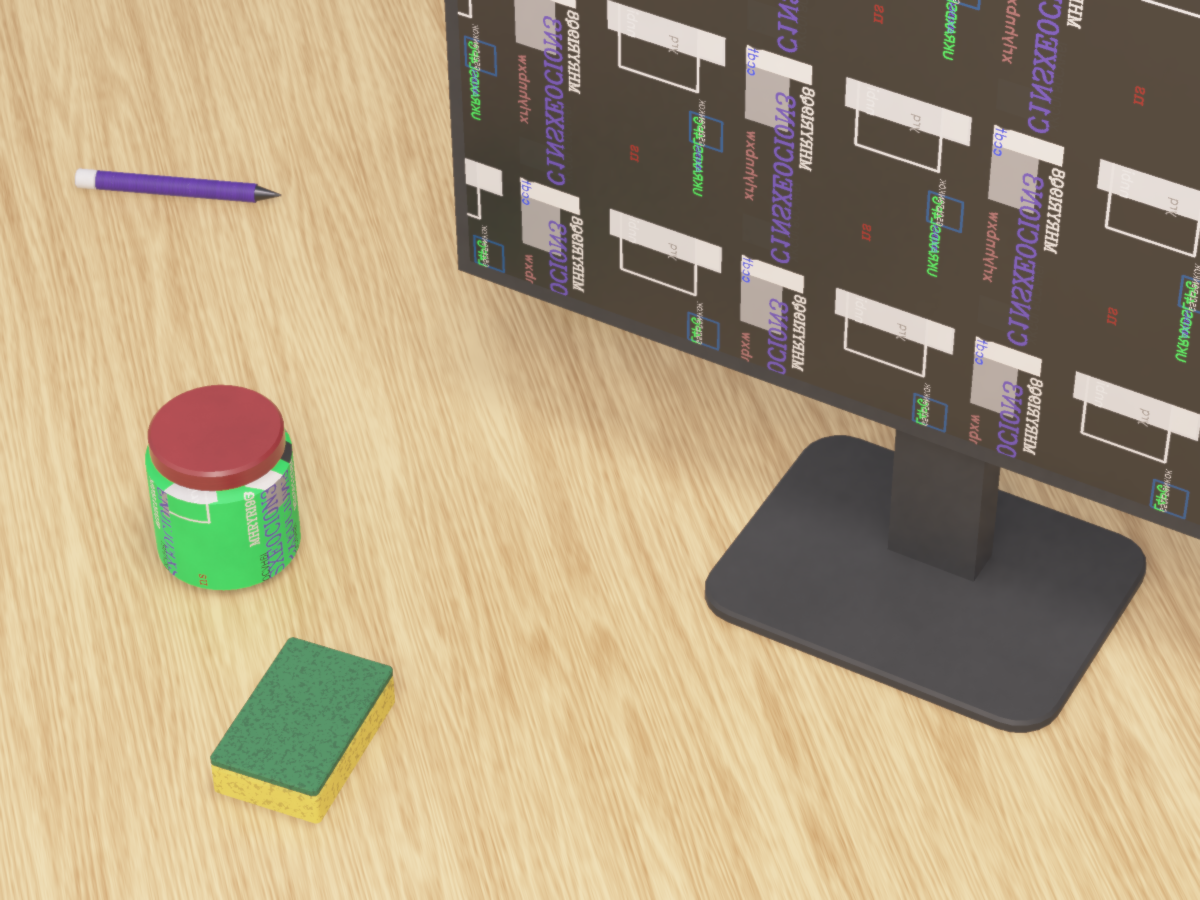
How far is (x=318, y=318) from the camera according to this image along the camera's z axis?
2.116m

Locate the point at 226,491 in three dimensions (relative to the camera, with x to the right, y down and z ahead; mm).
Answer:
(-211, 23, 1885)

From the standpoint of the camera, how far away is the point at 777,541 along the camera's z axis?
1950mm

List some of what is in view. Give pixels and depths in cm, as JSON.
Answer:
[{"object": "jar", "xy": [222, 487], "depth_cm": 188.1}, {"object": "sponge", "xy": [303, 730], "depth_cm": 181.9}]

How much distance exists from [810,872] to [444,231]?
0.583 metres

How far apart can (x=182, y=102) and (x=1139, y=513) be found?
79.5 centimetres

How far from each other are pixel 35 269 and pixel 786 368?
548 mm

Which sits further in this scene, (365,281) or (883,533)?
(365,281)

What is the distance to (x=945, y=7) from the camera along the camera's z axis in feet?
5.458

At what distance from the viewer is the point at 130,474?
2.012 m

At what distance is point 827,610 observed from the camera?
190.8 cm

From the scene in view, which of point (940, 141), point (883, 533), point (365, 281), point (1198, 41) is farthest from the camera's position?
point (365, 281)

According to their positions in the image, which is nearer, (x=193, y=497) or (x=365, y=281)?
(x=193, y=497)

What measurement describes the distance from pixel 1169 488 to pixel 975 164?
0.213 m

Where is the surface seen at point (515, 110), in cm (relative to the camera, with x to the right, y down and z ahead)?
(-4.7, -18.9, 186.4)

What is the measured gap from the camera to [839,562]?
193.7 centimetres

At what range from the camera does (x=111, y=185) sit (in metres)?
2.205

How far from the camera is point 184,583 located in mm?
1944
